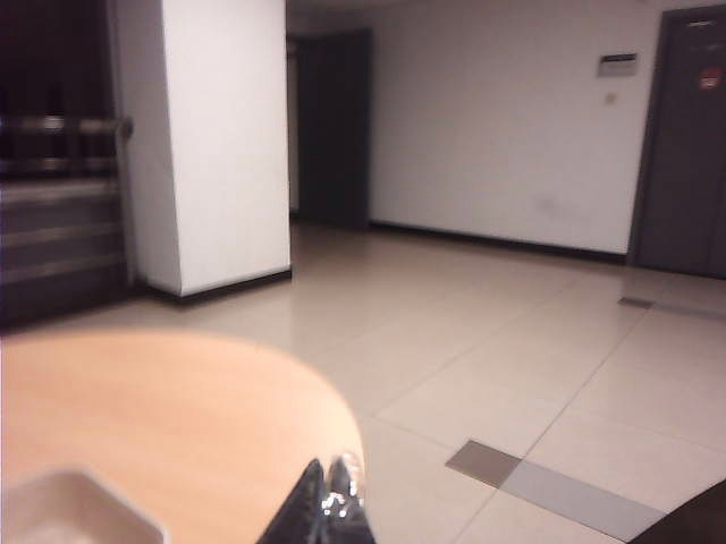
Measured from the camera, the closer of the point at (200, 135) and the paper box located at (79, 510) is the paper box located at (79, 510).
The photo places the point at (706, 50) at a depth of 3.9 m.
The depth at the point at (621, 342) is 2.7 m.
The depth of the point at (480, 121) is 4.9 m.
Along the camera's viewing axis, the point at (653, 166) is 4.2 m out.
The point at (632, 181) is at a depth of 4.3 m.
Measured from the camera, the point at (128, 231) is 3.5 m away.
